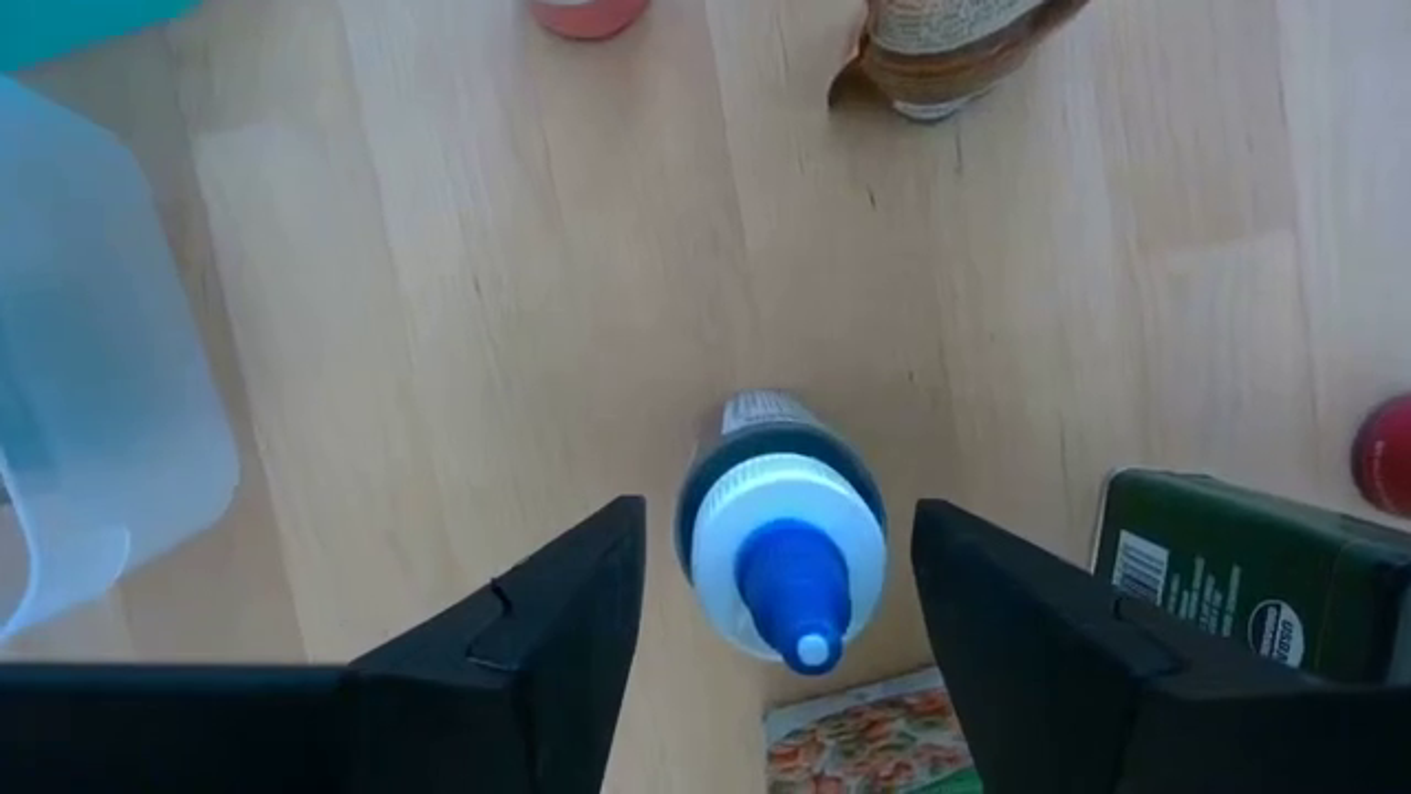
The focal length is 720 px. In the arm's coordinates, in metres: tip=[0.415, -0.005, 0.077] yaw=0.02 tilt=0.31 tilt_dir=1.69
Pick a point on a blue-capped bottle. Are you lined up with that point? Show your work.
Blue-capped bottle: pixel (781, 514)
Going straight down, the gripper lands at: (778, 528)
Error right in the image ≈ -0.001 m
Error up in the image ≈ 0.005 m
Image right, in the arm's axes = (cos(yaw), sin(yaw)) = (cos(0.02), sin(0.02)) = (1.000, 0.020)
Image up, in the arm's axes = (-sin(yaw), cos(yaw)) = (-0.020, 1.000)
Move = error right × image right + error up × image up = -0.001 × (1.000, 0.020) + 0.005 × (-0.020, 1.000) = (-0.001, 0.005) m
New position = tip + move = (0.415, -0.005) + (-0.001, 0.005) = (0.414, 0.000) m
Distance to move = √((-0.001)² + 0.005²) = 0.005 m
Lined up (within 0.02 m)? 0.005 < 0.02, so yes
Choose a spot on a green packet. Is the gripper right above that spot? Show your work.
Green packet: pixel (1271, 570)
Going straight down, the gripper lands at: (778, 528)
Error right in the image ≈ 0.094 m
Error up in the image ≈ -0.013 m
Image right, in the arm's axes = (cos(yaw), sin(yaw)) = (cos(0.02), sin(0.02)) = (1.000, 0.020)
Image up, in the arm's axes = (-sin(yaw), cos(yaw)) = (-0.020, 1.000)
Move = error right × image right + error up × image up = 0.094 × (1.000, 0.020) + (-0.013) × (-0.020, 1.000) = (0.094, -0.011) m
New position = tip + move = (0.415, -0.005) + (0.094, -0.011) = (0.509, -0.016) m
Distance to move = √(0.094² + (-0.011)²) = 0.095 m
Lined up (within 0.02 m)? 0.095 ≥ 0.02, so no
